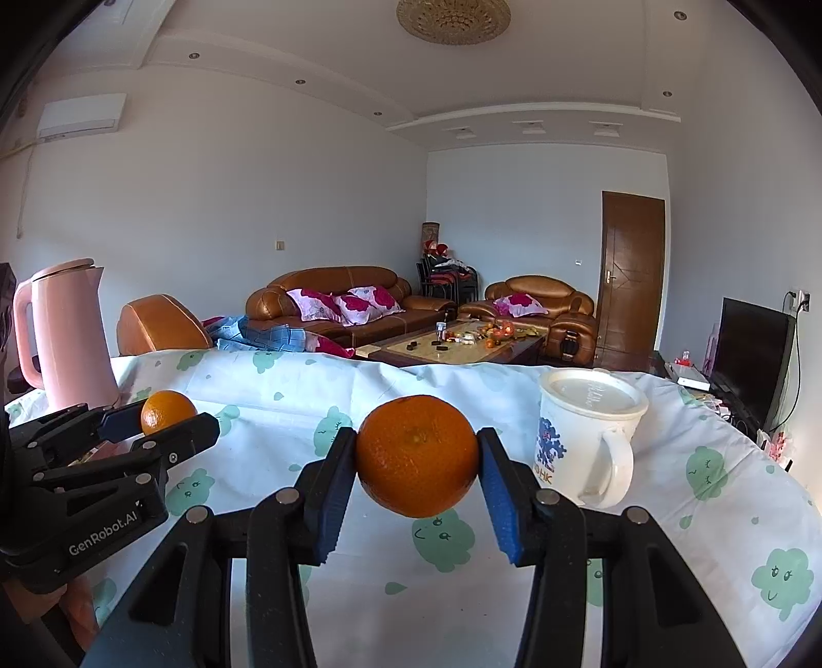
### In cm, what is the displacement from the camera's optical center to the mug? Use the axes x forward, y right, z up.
(19.8, 12.4, -6.0)

